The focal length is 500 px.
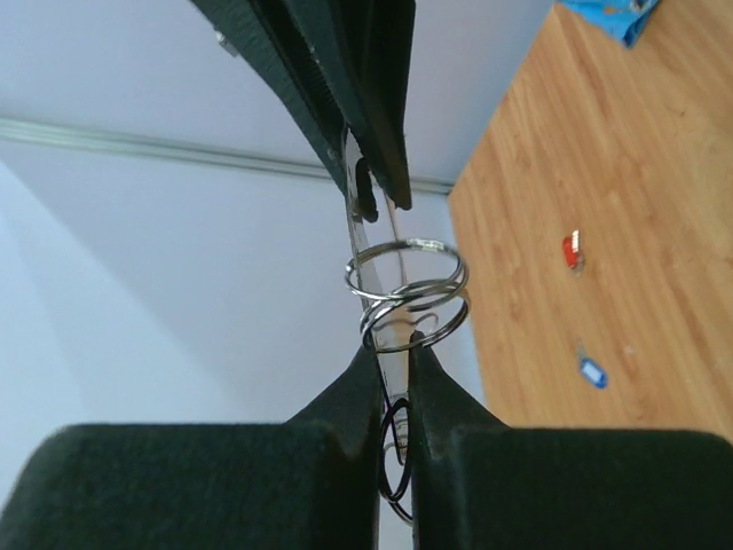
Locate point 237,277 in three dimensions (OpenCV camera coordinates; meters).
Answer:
(-0.229, 0.005, 0.901)

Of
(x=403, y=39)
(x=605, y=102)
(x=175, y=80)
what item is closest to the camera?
(x=403, y=39)

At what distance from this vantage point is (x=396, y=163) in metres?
0.142

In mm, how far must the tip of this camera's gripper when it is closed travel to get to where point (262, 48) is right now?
88

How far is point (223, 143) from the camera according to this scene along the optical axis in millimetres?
1006

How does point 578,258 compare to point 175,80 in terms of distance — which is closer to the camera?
point 578,258

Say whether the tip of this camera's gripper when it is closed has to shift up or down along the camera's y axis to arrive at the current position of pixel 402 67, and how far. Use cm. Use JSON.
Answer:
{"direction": "up", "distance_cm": 8.7}

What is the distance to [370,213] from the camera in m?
0.142

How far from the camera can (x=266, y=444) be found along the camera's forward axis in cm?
3.5

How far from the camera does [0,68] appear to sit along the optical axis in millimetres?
857

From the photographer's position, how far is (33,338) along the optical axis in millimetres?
774

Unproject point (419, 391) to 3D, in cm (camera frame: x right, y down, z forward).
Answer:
(1.1, 2.3, 9.7)

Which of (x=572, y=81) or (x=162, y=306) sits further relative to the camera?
(x=162, y=306)

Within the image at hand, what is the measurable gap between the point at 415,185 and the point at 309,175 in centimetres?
23.1

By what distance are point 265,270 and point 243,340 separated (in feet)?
0.473

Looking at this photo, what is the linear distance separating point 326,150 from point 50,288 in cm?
84.6

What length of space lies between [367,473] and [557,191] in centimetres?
69.6

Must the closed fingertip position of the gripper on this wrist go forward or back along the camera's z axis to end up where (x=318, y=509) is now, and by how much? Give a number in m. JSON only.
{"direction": "back", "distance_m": 0.110}

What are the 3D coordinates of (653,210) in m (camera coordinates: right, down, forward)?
(0.303, -0.068, 0.500)

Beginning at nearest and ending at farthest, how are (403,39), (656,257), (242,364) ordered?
1. (403,39)
2. (656,257)
3. (242,364)

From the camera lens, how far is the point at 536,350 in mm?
695

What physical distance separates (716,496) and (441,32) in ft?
2.938

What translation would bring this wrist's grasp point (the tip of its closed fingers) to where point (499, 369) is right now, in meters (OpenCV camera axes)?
(0.208, 0.134, 0.644)

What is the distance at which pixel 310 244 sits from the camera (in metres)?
0.972

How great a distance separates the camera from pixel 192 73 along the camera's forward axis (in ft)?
2.865

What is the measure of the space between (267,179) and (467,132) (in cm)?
42.1

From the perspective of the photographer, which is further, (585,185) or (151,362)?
(151,362)
